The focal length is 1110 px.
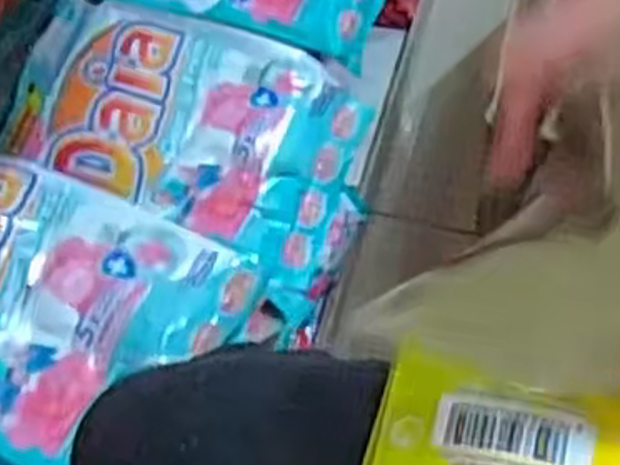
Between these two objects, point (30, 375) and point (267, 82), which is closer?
point (30, 375)

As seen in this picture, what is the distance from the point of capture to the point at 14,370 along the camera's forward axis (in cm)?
55.2

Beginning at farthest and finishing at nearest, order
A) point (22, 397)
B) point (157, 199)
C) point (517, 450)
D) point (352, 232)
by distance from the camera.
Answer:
point (352, 232)
point (157, 199)
point (22, 397)
point (517, 450)

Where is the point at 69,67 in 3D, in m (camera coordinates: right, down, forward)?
(-0.149, -0.103, 0.695)

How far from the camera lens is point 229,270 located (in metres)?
0.591

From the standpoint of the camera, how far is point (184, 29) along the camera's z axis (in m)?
0.693

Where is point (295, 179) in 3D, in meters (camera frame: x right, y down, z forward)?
(-0.008, -0.032, 0.661)

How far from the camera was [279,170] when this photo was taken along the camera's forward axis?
0.658 metres

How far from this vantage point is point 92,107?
0.676 metres

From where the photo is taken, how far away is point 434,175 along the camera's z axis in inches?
46.56

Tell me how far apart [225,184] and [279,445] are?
24.4 centimetres

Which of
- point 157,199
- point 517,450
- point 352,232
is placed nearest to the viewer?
point 517,450

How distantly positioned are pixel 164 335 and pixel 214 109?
17.1 centimetres

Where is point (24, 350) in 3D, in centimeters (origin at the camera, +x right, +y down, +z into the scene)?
(-14.0, 5.8, 55.5)

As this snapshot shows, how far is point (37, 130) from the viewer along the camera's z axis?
67.4cm

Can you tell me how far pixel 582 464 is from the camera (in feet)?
1.162

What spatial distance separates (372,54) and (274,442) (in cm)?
76.0

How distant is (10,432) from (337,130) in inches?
10.79

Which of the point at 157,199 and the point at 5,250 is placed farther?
the point at 157,199

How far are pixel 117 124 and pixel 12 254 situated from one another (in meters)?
0.130

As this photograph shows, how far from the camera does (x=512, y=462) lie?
356mm

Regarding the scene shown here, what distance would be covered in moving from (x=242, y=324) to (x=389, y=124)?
648 mm

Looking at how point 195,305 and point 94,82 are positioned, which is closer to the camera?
point 195,305
